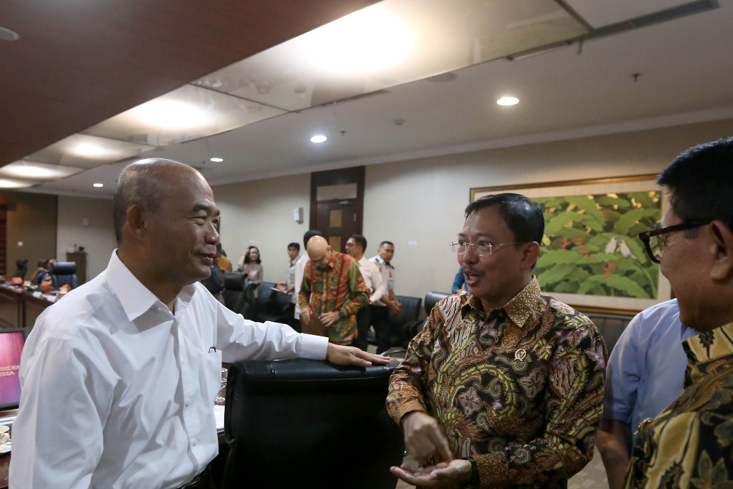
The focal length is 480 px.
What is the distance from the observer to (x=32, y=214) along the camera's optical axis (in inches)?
522

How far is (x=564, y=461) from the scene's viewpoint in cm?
101

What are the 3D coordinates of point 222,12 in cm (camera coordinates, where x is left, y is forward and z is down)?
(70, 247, -113)

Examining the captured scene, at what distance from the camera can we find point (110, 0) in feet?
8.03

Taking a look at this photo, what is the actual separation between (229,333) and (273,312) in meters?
5.41

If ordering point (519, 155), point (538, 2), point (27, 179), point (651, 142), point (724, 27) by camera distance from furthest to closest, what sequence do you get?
1. point (27, 179)
2. point (519, 155)
3. point (651, 142)
4. point (724, 27)
5. point (538, 2)

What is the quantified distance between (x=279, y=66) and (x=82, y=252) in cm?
1236

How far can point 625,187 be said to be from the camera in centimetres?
515

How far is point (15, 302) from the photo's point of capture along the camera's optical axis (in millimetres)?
7704

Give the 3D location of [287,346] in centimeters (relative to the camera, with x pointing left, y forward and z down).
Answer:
(26, 163, 34)

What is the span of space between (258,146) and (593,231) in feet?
16.1

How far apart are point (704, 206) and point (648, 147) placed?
17.1 ft

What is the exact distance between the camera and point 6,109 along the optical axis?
15.1ft

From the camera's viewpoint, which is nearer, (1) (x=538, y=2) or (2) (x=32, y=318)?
(1) (x=538, y=2)

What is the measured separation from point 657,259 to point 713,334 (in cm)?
29

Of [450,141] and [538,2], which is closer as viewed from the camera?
[538,2]

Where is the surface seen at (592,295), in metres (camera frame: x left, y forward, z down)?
(-2.64, 5.41, 0.59)

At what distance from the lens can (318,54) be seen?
9.76 feet

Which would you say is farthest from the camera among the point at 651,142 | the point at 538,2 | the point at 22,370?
the point at 651,142

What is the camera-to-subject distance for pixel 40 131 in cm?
535

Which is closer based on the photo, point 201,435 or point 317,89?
point 201,435

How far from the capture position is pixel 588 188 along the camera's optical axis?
5.44 metres

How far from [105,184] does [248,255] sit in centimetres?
468
